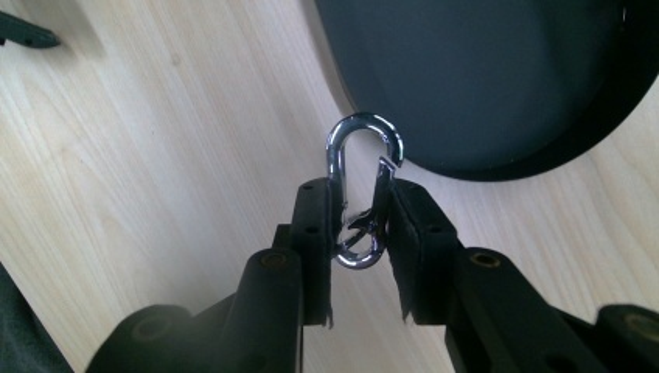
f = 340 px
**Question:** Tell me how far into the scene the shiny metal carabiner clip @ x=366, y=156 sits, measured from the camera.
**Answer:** 19.2 cm

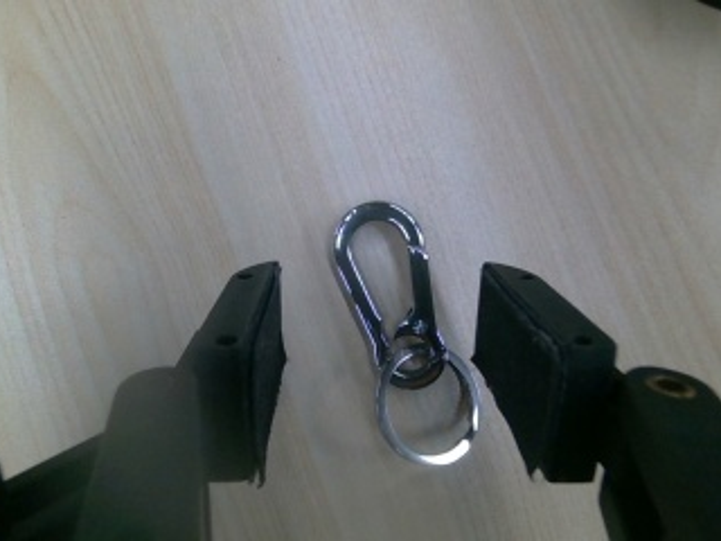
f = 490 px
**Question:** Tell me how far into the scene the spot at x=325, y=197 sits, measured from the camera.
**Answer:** 13.0 cm

